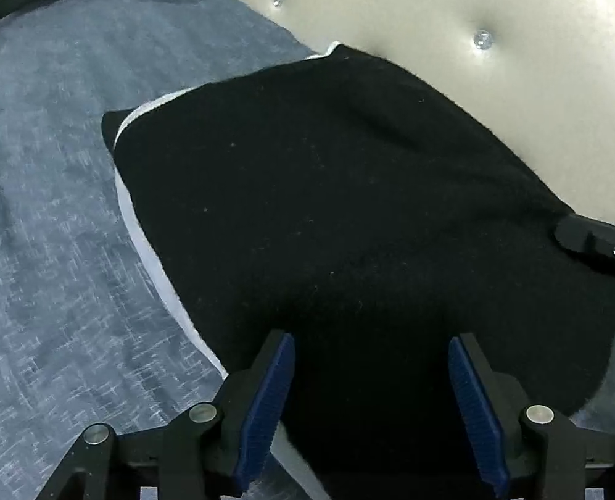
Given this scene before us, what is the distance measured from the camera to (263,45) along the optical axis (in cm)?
42.6

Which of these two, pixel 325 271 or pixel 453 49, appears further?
pixel 453 49

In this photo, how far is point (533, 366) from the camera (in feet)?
0.42

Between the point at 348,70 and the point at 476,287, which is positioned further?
the point at 348,70

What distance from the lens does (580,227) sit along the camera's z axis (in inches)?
6.15

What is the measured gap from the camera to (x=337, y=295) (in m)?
0.14

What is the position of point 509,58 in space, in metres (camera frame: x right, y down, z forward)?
(0.174, -0.172, 0.273)

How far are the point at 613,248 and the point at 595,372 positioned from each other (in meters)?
0.06

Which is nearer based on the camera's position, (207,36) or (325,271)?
(325,271)

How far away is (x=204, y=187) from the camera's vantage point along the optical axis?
17.8cm

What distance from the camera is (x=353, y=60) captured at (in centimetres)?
23.4

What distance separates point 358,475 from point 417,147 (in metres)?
0.16

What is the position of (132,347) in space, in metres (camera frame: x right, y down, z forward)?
(-0.113, 0.061, 0.219)

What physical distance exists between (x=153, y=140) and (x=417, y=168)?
5.79 inches

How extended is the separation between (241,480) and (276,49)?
464 millimetres

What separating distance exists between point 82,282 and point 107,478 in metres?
0.22

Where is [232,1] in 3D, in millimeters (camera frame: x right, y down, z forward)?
(-127, -366, 479)

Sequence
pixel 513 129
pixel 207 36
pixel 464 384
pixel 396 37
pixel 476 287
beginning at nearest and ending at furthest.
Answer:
pixel 464 384
pixel 476 287
pixel 513 129
pixel 396 37
pixel 207 36

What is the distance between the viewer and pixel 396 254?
15.2cm

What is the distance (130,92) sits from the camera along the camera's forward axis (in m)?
0.35

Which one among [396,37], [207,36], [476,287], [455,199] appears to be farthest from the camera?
[207,36]

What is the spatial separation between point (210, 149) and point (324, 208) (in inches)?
2.82

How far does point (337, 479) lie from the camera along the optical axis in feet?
0.38
